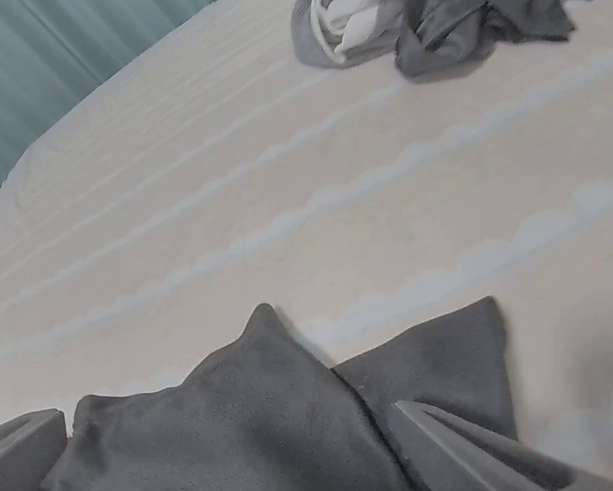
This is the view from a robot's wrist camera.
Operator: Estimate the camera's range to the spot at 392,171.
Robot: About 206 mm
Operator: Tell me the distance from the viewpoint to the spot at 142,144.
Robot: About 424 mm
Operator: Is the spot at 163,8 or the spot at 316,147 the nearer one?
Robot: The spot at 316,147
Operator: Between the spot at 71,318 and the spot at 90,53, which is further from where the shot was taken?
Robot: The spot at 90,53
Operator: What's the z-distance of the spot at 229,228 from the camera?
Robot: About 239 mm
Operator: Find the real distance, not the image one, between the spot at 71,318 and the spot at 229,228.
Robot: About 168 mm
Operator: How far is it from the spot at 90,53 over to the spot at 163,8?
Robot: About 369 mm
